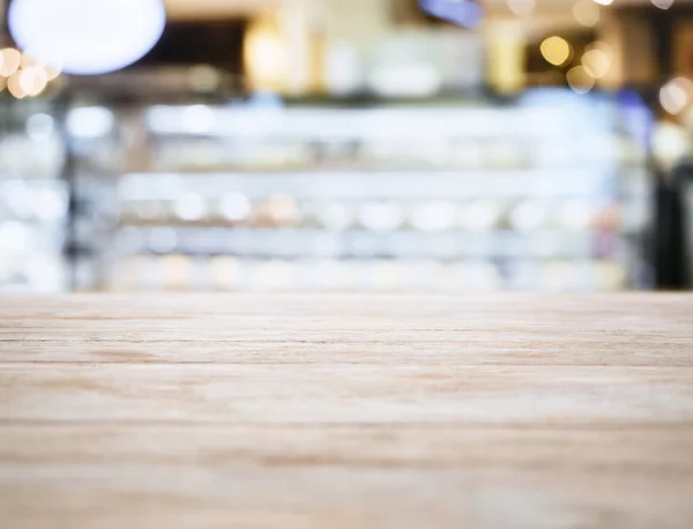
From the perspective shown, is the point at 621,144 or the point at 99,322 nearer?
the point at 99,322

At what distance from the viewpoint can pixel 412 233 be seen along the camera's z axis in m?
3.71

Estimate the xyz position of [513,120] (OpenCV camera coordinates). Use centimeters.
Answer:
(86, -74, 366)

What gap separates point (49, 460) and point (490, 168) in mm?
3443

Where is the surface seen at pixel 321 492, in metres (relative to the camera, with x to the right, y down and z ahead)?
(-0.01, 0.11, 0.34)

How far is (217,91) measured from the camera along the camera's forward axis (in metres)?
3.62

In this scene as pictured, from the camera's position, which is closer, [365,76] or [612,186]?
[612,186]

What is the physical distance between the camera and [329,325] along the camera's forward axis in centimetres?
81

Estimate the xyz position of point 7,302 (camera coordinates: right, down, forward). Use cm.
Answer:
(-50, 5, 104)

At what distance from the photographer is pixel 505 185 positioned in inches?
144

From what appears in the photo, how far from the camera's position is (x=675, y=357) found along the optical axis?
64 cm

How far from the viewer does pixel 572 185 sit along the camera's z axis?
3.66 metres

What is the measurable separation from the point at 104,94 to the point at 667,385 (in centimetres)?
382

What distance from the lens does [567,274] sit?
145 inches

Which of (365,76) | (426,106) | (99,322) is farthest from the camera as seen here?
(365,76)

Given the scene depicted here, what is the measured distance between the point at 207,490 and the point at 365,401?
0.17 m

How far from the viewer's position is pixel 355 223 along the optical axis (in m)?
3.70

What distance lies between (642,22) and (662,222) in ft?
20.7

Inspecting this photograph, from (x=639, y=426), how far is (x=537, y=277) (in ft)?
11.0

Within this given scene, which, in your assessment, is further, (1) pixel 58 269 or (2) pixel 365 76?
(2) pixel 365 76

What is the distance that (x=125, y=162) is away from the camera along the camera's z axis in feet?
12.2

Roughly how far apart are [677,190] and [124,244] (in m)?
2.88

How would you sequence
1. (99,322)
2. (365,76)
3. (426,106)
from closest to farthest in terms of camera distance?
(99,322), (426,106), (365,76)
